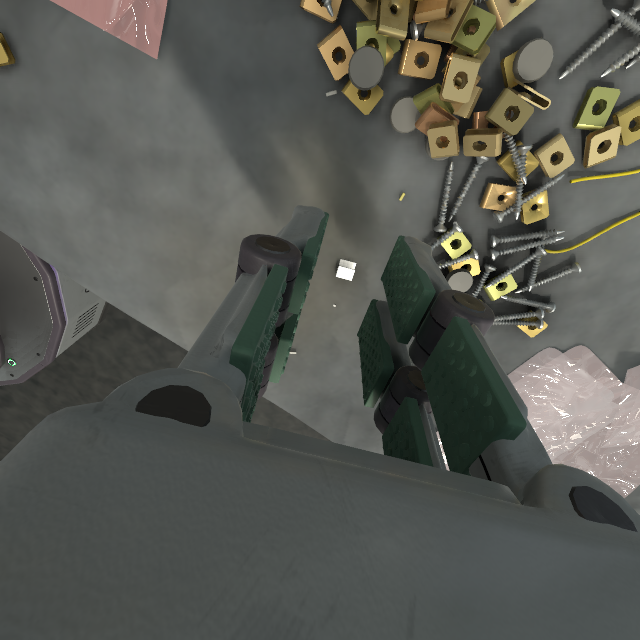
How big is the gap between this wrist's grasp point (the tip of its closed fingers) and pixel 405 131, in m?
0.09

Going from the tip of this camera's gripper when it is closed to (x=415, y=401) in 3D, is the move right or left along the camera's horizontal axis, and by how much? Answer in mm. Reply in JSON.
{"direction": "right", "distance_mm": 19}

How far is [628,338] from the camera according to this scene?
0.21 m

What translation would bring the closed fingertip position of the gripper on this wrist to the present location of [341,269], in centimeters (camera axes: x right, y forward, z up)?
(0.3, 6.2, 2.1)

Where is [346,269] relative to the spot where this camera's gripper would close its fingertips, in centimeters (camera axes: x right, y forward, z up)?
(0.6, 6.1, 2.1)

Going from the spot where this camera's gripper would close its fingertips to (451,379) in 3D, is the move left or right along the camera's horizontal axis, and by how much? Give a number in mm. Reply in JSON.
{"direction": "right", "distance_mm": 21}

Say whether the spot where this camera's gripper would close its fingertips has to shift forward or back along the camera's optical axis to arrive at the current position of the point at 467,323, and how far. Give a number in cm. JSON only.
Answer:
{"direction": "back", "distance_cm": 4.6}

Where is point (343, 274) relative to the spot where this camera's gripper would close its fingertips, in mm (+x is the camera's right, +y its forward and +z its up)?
(4, 63, 18)

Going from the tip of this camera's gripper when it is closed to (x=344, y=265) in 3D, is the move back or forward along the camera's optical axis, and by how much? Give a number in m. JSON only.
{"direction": "forward", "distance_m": 0.064}

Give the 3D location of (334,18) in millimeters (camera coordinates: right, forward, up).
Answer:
(6, 135, 122)

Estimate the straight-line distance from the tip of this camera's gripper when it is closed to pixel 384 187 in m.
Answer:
0.08

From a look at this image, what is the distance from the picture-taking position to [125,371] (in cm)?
108.5

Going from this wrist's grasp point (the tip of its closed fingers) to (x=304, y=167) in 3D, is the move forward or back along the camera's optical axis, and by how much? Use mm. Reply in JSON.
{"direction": "forward", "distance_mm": 40}

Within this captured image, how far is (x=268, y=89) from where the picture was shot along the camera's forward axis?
15.3cm

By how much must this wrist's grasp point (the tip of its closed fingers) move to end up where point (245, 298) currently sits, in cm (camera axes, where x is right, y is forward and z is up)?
(-2.4, -6.4, -0.4)

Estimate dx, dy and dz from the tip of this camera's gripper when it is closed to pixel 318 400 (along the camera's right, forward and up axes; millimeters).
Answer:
(-10, 122, -68)

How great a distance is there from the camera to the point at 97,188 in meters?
0.18
